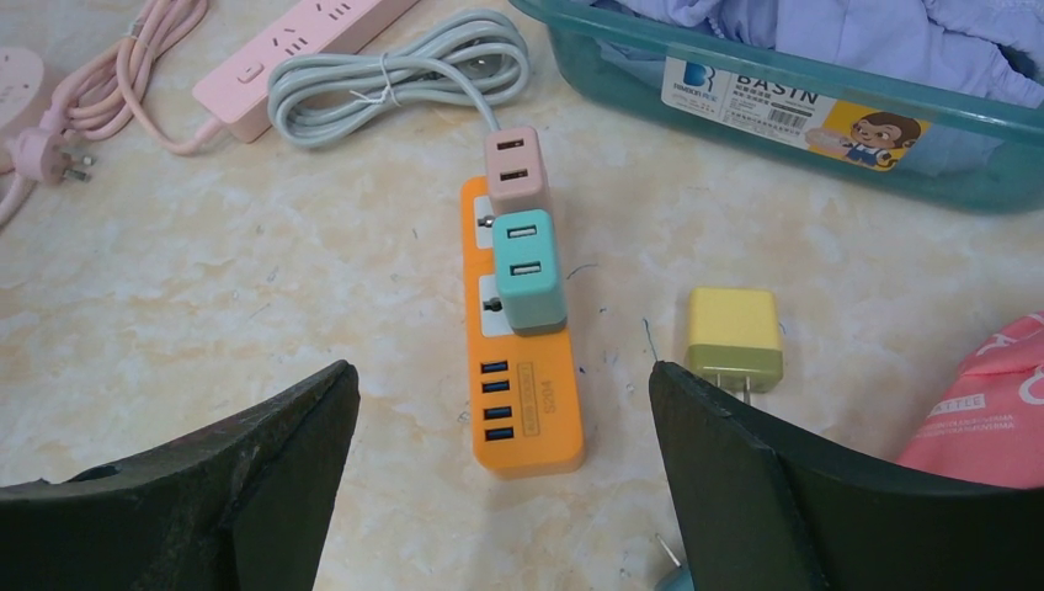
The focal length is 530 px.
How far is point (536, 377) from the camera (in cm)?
24.2
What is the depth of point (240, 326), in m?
0.311
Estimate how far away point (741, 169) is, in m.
0.313
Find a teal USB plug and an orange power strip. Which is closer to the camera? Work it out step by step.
Teal USB plug: pixel (531, 288), depth ≈ 21.1 cm
Orange power strip: pixel (527, 427), depth ≈ 23.3 cm
Compare the depths: 21.1 < 23.3
Closer: teal USB plug
